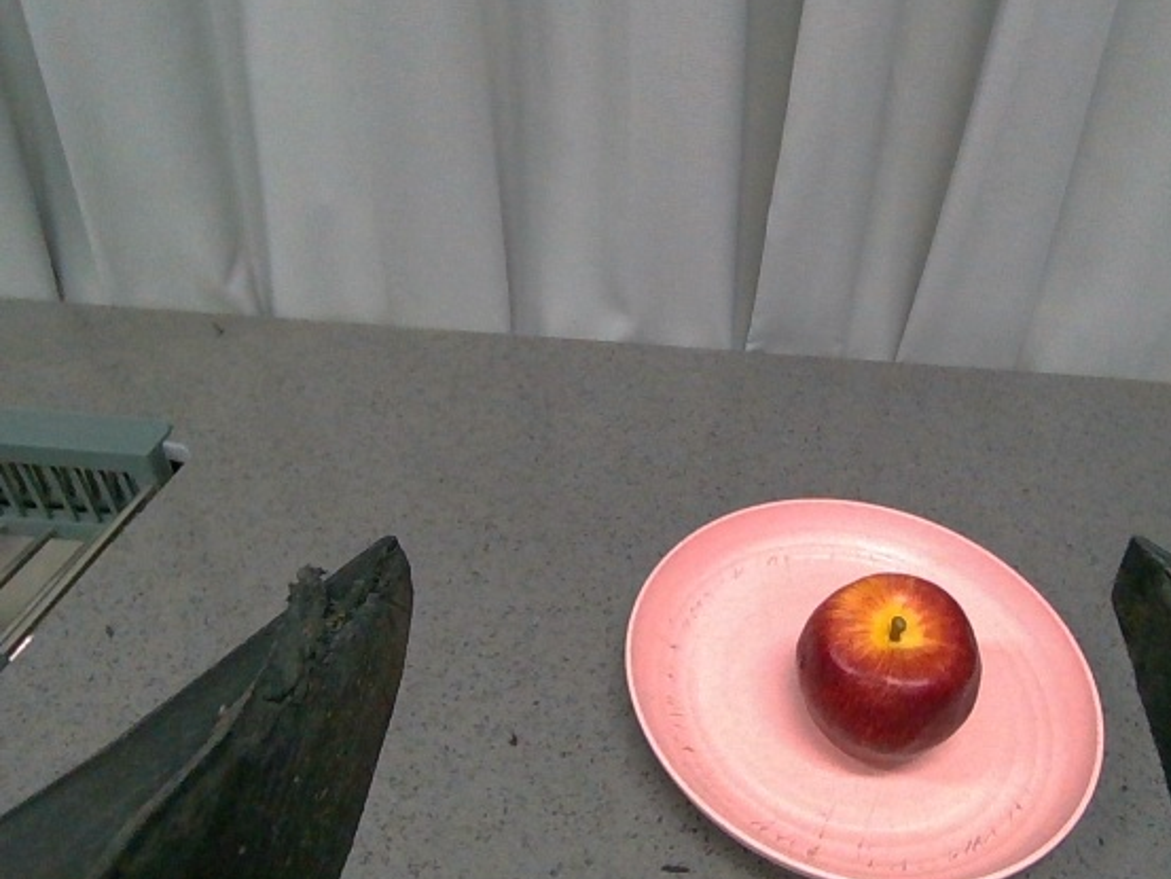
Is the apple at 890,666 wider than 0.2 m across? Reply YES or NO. NO
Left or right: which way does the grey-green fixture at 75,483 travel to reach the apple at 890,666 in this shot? right
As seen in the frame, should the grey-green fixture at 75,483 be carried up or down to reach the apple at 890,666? down
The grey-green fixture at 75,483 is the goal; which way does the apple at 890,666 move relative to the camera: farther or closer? farther
